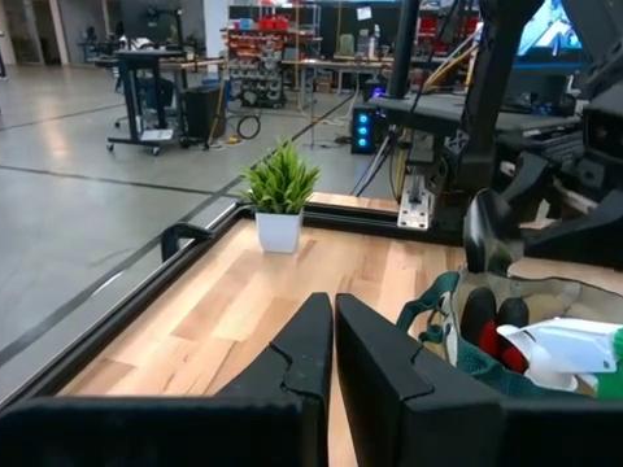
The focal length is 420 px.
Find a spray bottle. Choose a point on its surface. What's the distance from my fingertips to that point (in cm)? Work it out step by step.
Where the fingertips would meet: at (334, 310), depth ≈ 11.0 cm
Spray bottle: at (573, 349), depth ≈ 23.3 cm
Ahead = object depth - fingertip depth = 23.3 - 11.0 = 12.3 cm
Right of the fingertips ≈ 14.5 cm
Down from the fingertips ≈ 4.4 cm
Straight-line distance = √(ahead² + right² + down²) = √(12.3² + 14.5² + 4.4²) = 19.5 cm
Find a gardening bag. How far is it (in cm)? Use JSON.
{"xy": [584, 305], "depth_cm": 32.3}
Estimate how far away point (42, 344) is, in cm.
173.3
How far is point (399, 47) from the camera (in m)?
1.133
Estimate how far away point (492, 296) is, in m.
0.294
